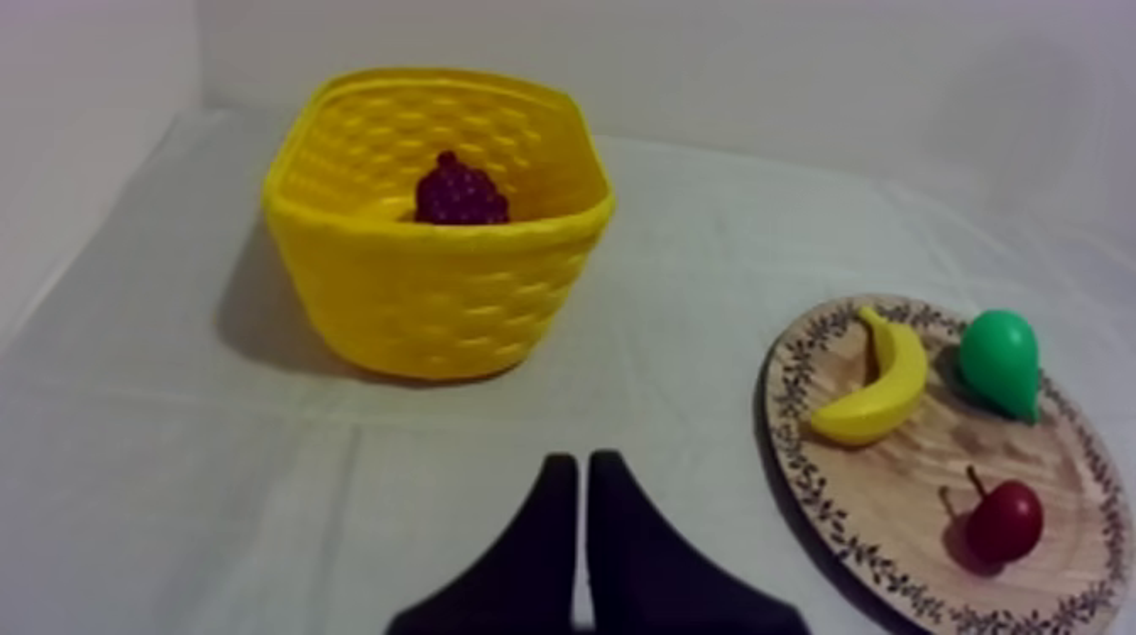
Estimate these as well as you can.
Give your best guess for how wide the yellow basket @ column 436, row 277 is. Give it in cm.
17.6 centimetres.
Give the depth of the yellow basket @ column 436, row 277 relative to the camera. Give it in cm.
31.7 centimetres.
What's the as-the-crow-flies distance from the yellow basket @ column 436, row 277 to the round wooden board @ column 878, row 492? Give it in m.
0.286 metres.
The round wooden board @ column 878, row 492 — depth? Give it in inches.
14.1 inches.
